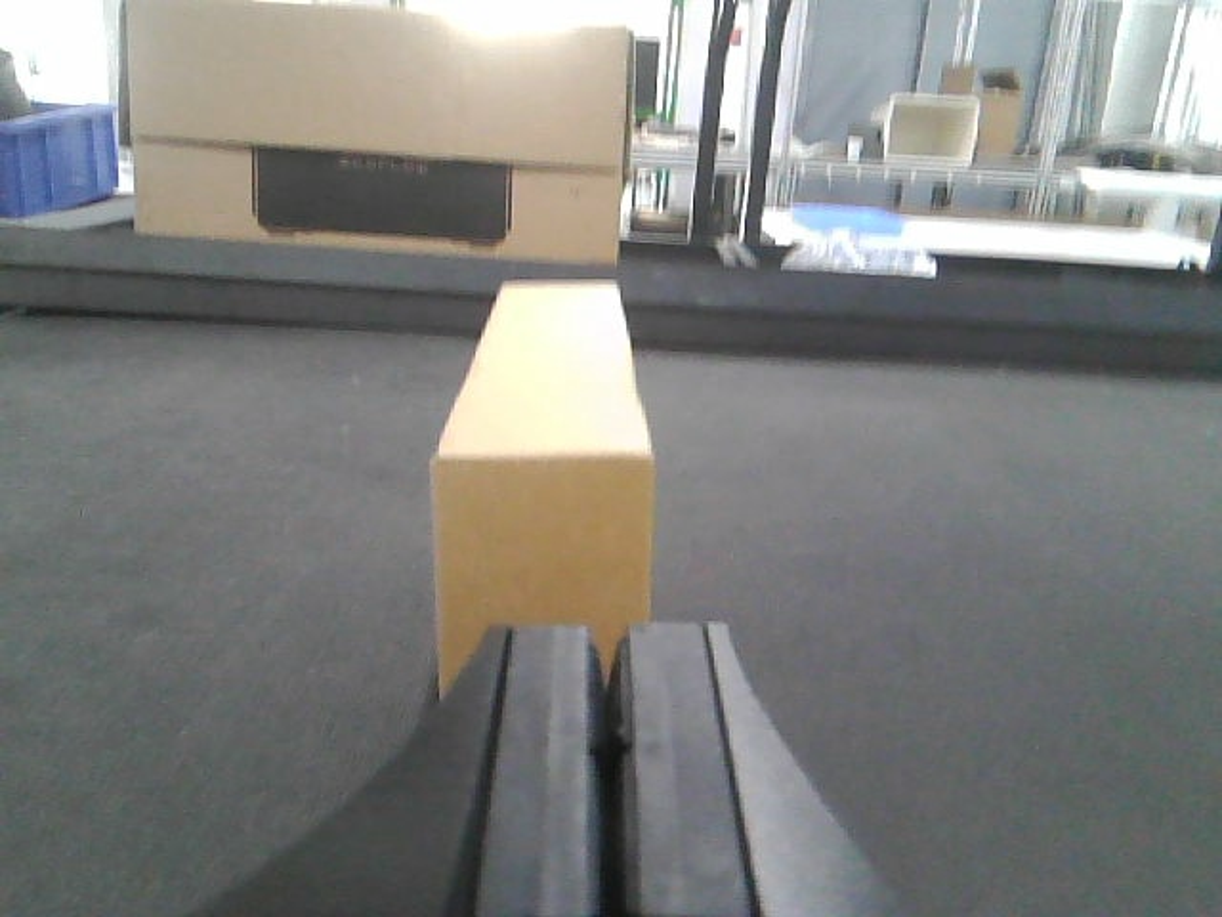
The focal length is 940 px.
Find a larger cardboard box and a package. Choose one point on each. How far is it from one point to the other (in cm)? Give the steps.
Larger cardboard box: pixel (380, 151), depth: about 91.1 cm
Package: pixel (543, 480), depth: about 22.8 cm
Difference across the image: about 33.7 cm
Depth difference = 91.1 - 22.8 = 68.3 cm
Straight-line distance = sqrt(difference across the image^2 + depth difference^2) = sqrt(33.7^2 + 68.3^2) = 76.2 cm
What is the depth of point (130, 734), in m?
0.349
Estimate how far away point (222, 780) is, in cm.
32.7
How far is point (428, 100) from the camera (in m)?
0.899
